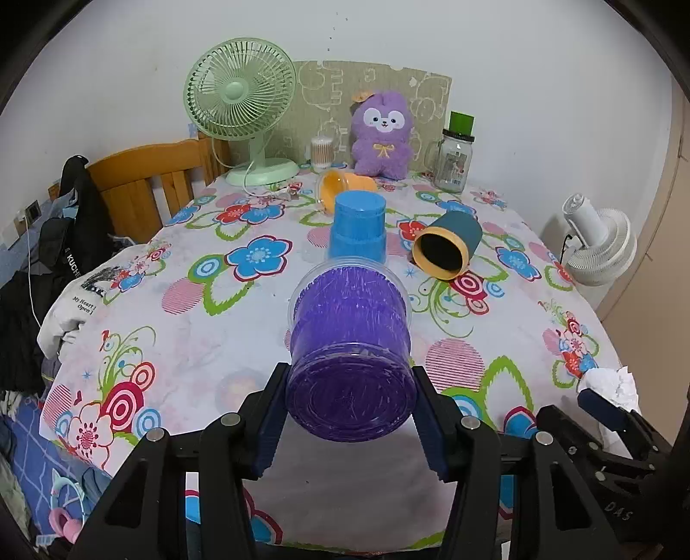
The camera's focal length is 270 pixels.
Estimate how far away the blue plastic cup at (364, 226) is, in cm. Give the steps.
True span ≈ 5.3 cm
Edges: (333, 223), (384, 228)
Span in the image = √((384 − 333)² + (228 − 223)²) = 51 px
Depth = focal length × true span / span in the image = 270 × 5.3 / 51 = 28.1 cm
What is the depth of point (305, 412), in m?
0.101
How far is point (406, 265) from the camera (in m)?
0.314
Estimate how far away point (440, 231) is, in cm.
27.0
